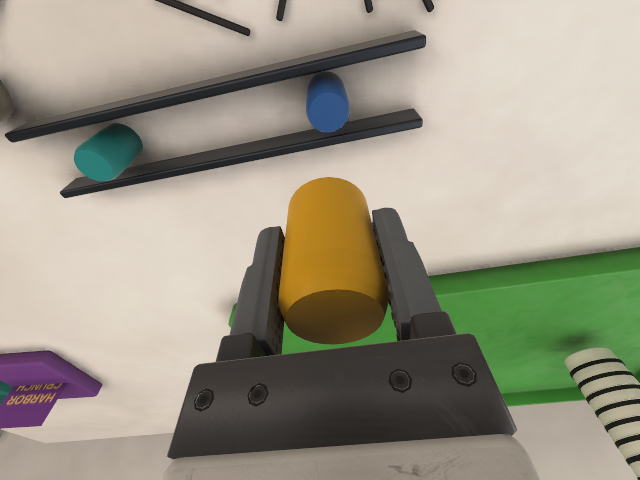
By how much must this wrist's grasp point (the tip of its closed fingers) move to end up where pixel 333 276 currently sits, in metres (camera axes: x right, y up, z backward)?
(0.000, -0.015, 0.041)

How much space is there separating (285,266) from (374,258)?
0.105 feet

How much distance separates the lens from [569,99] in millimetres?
309

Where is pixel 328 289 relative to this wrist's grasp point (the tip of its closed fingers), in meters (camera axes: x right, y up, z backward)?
(-0.001, -0.019, 0.043)

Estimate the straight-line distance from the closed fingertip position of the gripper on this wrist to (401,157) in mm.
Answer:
260

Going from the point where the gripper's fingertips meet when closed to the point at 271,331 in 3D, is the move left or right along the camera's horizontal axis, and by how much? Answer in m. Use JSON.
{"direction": "left", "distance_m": 0.019}

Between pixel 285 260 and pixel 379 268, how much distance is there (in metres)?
0.03

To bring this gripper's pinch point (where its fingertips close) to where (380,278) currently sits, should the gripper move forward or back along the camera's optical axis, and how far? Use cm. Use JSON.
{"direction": "back", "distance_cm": 3.4}

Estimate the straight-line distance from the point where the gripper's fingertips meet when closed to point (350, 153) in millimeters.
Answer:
241

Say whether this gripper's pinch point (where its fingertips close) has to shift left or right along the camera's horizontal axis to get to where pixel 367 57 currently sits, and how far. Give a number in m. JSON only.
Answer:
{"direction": "right", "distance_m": 0.038}

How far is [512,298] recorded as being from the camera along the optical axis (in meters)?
0.54

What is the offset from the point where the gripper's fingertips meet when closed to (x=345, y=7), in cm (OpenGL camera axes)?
(1.9, 20.2, -12.3)

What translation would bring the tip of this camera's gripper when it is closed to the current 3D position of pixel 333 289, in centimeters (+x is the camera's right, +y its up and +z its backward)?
(0.0, -1.9, 4.3)

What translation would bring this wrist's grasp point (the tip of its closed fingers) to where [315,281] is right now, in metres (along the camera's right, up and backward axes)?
(-0.005, -0.017, 0.041)

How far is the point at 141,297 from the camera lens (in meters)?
0.53

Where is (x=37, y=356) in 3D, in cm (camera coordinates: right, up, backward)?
(-63.0, -26.0, -63.8)

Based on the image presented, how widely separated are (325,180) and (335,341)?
0.225 feet

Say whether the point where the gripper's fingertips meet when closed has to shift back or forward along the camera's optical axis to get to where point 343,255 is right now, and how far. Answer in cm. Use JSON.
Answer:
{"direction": "back", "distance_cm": 3.6}

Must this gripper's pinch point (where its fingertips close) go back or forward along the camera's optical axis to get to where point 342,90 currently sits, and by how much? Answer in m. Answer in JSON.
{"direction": "forward", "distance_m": 0.123}

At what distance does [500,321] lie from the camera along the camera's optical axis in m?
0.59
